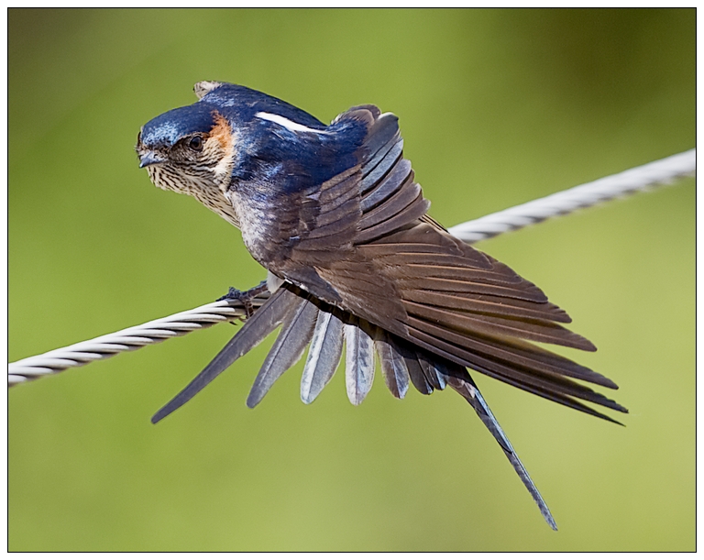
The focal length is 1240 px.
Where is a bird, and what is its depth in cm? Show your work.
Location: (359, 260)
Edges: (165, 114), (616, 422)
Size in the image = sqrt((616 - 165)^2 + (422 - 114)^2) = 546 px
Real size ≈ 16.5 cm
Depth = focal length * real size / size in the image = 1240 * 16.5 / 546 = 37.5 cm
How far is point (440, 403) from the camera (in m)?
0.54
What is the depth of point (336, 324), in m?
0.39
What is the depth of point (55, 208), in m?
0.48
